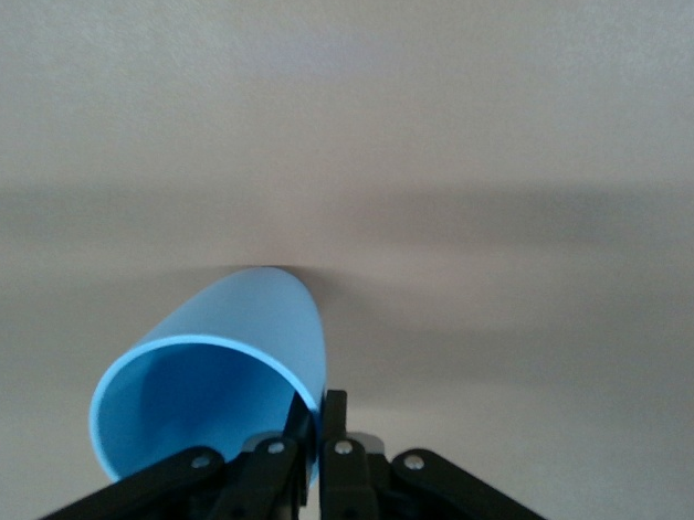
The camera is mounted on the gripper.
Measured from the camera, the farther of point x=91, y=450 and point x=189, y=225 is point x=91, y=450.
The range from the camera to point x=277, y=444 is 0.118 m.
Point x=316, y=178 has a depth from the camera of 0.219 m.
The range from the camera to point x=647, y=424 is 0.260 m.
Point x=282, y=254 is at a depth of 0.233 m.
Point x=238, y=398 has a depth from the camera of 0.209 m.
